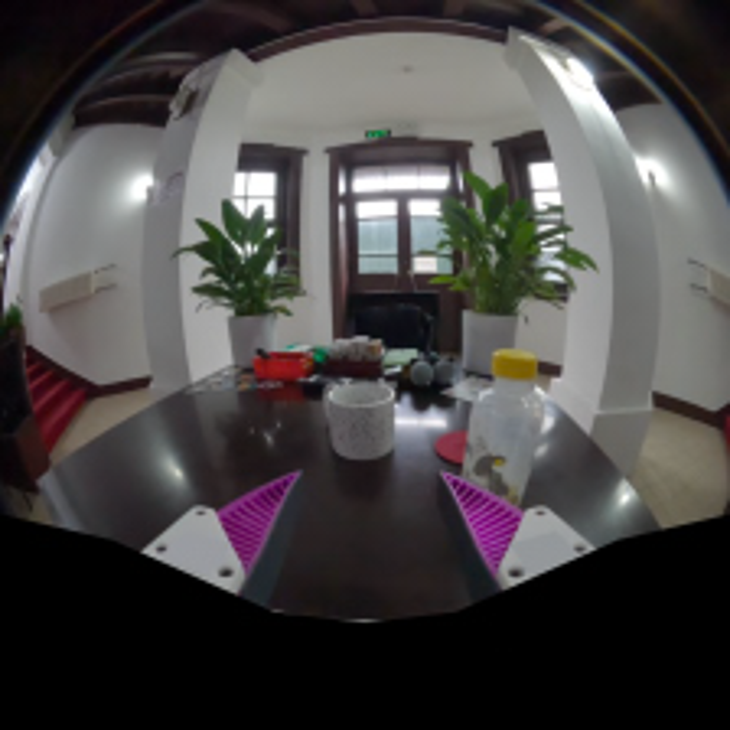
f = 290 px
### Please work out how wide the white cup near (360, 415) is. (in centimetres)
Edge to edge, the white cup near (360, 415) spans 7.8 centimeters.

